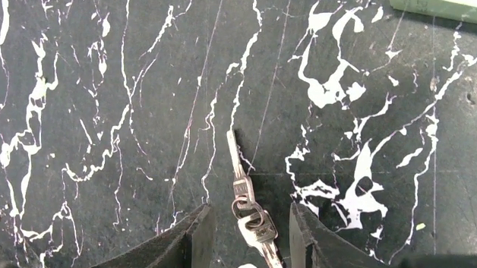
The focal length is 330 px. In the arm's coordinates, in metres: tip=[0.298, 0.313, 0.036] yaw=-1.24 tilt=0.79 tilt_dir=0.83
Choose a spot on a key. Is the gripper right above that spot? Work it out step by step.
Key: at (236, 168)
Where the gripper would land: (268, 199)
Offset right in the picture ≈ -0.016 m
Offset up in the picture ≈ 0.016 m
Picture right, in the arm's axes = (cos(yaw), sin(yaw)) = (cos(-1.24), sin(-1.24)) = (0.325, -0.946)
Picture up, in the arm's axes = (-sin(yaw), cos(yaw)) = (0.946, 0.325)
Move = offset right * picture right + offset up * picture up = -0.016 * (0.325, -0.946) + 0.016 * (0.946, 0.325) = (0.010, 0.020) m
Target = tip + move = (0.298, 0.313) + (0.010, 0.020) = (0.308, 0.333) m
Length of the move = sqrt(0.010^2 + 0.020^2) = 0.022 m
Lined up (within 0.02 m)? 0.022 >= 0.02, so no
